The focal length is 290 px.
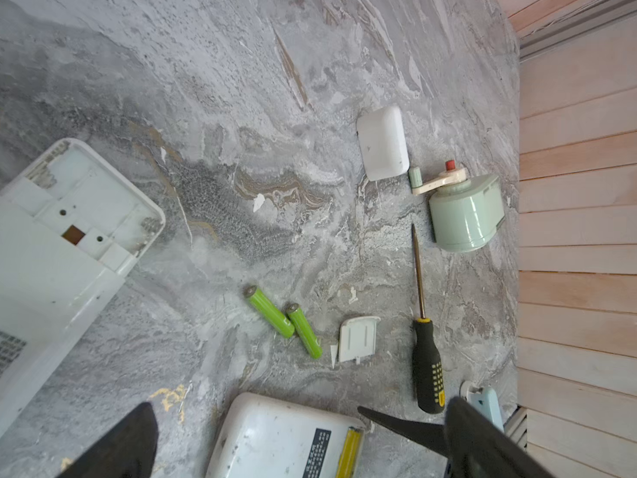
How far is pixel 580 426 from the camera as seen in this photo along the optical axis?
594 mm

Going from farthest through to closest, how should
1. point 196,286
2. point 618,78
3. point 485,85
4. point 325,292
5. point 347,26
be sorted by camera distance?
point 618,78, point 485,85, point 347,26, point 325,292, point 196,286

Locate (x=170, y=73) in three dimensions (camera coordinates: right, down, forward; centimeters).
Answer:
(-8.1, -8.4, 15.7)

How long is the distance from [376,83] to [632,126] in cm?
58.0

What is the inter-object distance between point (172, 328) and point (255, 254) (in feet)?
0.21

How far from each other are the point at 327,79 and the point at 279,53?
1.87 inches

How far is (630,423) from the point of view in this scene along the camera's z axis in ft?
1.80

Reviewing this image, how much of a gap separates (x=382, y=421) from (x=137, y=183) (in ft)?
0.71

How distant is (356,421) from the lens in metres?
0.24

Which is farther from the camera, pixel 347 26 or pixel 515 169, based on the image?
pixel 515 169

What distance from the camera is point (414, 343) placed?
0.33 metres

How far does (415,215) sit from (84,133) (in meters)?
0.30

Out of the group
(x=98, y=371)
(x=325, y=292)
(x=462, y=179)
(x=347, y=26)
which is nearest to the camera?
(x=98, y=371)

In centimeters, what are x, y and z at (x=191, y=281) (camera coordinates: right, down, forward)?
(-7.3, 2.3, 16.1)

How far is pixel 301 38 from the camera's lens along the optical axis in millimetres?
222

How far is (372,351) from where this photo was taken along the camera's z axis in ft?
0.90

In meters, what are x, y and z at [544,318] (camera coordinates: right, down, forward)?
(0.471, 0.157, 0.637)

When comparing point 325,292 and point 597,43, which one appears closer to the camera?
point 325,292

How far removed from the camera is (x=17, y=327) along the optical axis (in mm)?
100

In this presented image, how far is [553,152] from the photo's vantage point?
0.64m

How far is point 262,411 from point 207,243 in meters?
0.10

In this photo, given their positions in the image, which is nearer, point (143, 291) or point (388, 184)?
point (143, 291)

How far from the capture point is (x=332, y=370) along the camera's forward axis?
0.782 feet
